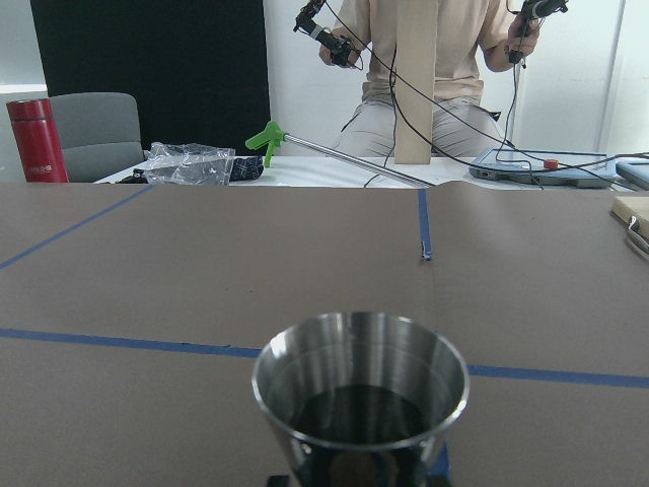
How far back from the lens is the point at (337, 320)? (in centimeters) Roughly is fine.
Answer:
Approx. 16 cm
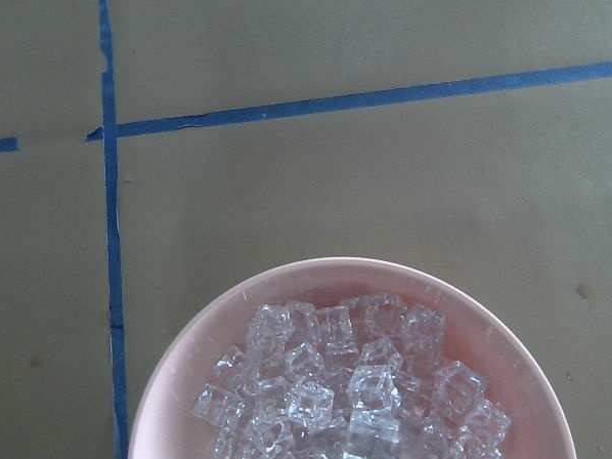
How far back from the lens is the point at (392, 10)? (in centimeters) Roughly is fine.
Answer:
Approx. 33 cm
